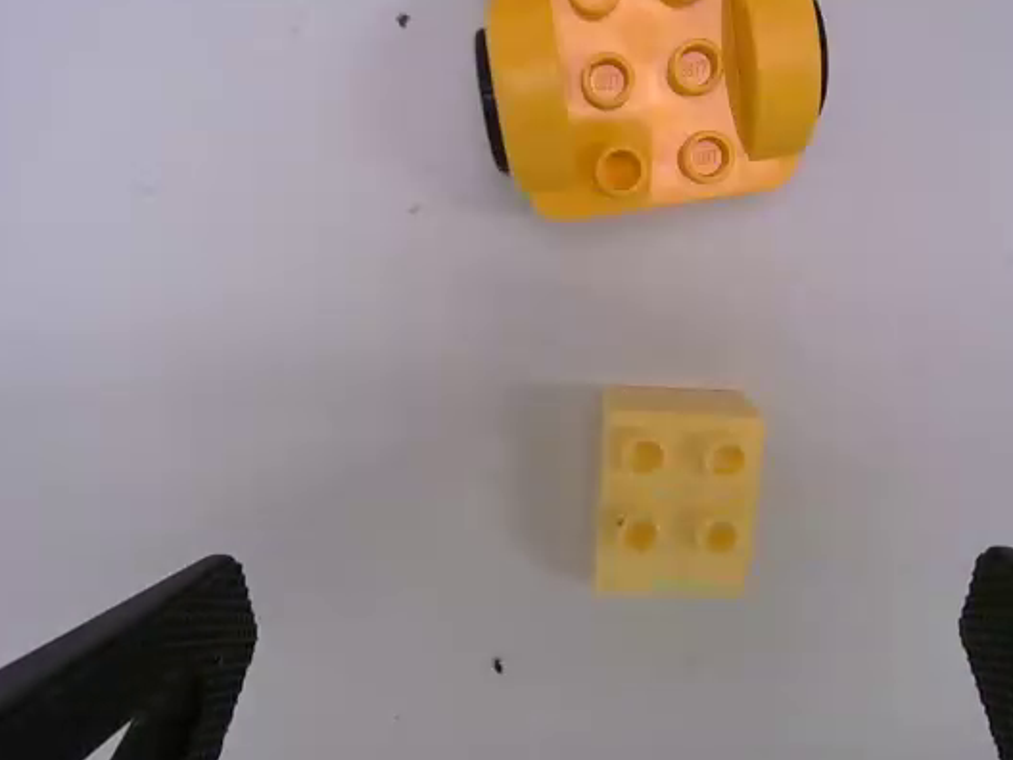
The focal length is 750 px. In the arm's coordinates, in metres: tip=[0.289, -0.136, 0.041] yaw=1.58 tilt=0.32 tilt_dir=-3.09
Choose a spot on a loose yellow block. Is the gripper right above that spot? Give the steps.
Loose yellow block: at (678, 492)
Where the gripper would land: (614, 465)
Gap right in the image: about 0.012 m
Gap up in the image: about -0.006 m
Image right, in the arm's axes = (cos(yaw), sin(yaw)) = (cos(1.58), sin(1.58)) = (-0.009, 1.000)
Image up, in the arm's axes = (-sin(yaw), cos(yaw)) = (-1.000, -0.009)
Move = gap right * image right + gap up * image up = 0.012 * (-0.009, 1.000) + (-0.006) * (-1.000, -0.009) = (0.006, 0.012) m
Target = tip + move = (0.289, -0.136) + (0.006, 0.012) = (0.295, -0.124) m
Distance to move = sqrt(0.006^2 + 0.012^2) = 0.013 m
Lined up (within 0.02 m)? 0.013 < 0.02, so yes
